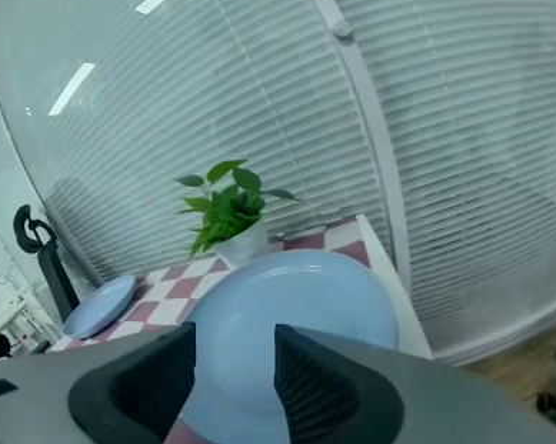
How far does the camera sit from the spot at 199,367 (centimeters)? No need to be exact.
22
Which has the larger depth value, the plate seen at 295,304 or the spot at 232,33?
spot at 232,33
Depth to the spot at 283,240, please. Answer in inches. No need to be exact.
19
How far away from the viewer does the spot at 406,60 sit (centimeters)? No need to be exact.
32
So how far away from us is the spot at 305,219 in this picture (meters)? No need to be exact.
0.49
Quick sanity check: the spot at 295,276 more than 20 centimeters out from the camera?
yes
